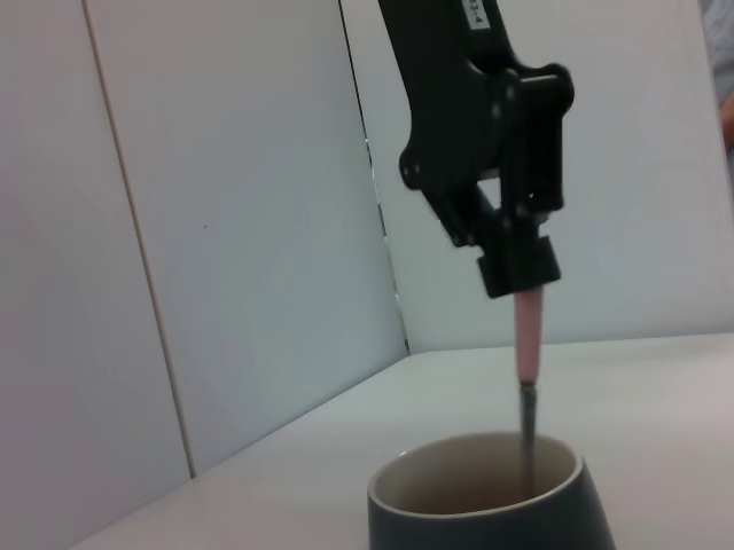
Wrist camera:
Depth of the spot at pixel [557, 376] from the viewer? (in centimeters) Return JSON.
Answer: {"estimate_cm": 68}
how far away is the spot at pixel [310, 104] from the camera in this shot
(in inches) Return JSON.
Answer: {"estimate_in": 32}
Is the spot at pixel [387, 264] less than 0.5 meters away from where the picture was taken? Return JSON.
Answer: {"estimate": false}
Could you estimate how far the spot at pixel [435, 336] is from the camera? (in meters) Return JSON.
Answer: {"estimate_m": 0.91}
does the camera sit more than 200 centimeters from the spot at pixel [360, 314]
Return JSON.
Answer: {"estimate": false}
